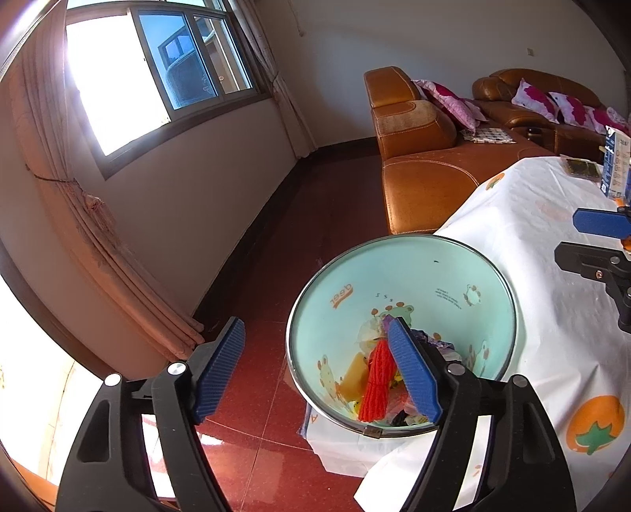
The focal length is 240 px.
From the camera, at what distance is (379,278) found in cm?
31.9

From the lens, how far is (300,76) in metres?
2.008

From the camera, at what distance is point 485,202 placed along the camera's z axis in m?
0.312

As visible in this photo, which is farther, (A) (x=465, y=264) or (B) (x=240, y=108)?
(B) (x=240, y=108)

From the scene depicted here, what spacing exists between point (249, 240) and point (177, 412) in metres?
1.573

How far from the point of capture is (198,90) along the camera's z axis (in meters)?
1.218

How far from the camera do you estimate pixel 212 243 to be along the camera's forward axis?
4.140 feet

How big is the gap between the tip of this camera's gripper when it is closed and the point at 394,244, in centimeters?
19.0

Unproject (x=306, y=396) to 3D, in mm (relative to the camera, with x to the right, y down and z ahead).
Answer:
(-7, 108, 170)

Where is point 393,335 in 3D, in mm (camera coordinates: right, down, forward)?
(36, 36, 105)

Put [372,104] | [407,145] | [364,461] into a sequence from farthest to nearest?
1. [372,104]
2. [407,145]
3. [364,461]

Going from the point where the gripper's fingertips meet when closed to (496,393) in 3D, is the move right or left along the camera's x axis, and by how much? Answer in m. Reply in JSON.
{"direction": "right", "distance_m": 0.063}

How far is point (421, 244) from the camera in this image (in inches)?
10.73

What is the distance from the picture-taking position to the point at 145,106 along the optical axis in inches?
32.92

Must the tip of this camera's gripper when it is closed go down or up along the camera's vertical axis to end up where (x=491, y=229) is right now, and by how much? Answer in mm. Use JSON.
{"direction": "up", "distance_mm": 74}

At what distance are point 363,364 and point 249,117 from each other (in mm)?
1908

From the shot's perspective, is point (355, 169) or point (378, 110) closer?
point (378, 110)

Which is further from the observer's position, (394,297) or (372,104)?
(372,104)

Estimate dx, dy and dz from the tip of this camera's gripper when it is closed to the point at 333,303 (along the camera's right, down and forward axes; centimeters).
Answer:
(2.2, 2.0, 16.9)

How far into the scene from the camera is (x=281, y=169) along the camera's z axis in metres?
2.085

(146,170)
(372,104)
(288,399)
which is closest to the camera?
(288,399)

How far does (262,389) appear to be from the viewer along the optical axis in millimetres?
803

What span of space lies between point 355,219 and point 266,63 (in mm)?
1768

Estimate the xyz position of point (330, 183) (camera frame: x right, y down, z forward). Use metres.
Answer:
(0.124, -0.656, 2.038)

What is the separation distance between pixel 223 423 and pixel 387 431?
2.826 ft

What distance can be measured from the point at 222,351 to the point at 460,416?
0.087m

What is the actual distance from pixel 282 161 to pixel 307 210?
692 mm
